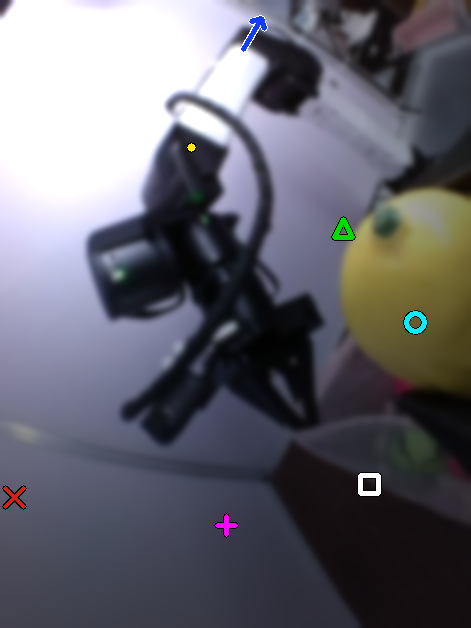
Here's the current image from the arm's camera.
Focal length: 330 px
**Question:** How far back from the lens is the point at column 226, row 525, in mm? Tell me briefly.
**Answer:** Approximately 600 mm.

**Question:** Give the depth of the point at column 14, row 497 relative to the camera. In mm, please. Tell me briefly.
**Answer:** 442 mm.

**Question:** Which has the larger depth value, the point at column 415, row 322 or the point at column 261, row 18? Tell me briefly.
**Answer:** It's the point at column 261, row 18.

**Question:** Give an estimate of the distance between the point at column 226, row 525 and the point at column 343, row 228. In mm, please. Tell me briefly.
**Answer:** Roughly 715 mm in a straight line.

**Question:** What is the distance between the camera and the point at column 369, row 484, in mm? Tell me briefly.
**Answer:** It's about 502 mm away.

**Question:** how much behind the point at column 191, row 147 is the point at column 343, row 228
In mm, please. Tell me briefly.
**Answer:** Roughly 466 mm.

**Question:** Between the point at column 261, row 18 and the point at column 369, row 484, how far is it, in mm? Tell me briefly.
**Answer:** Roughly 964 mm.

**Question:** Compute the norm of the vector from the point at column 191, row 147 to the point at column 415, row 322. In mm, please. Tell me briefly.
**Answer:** That's roughly 256 mm.

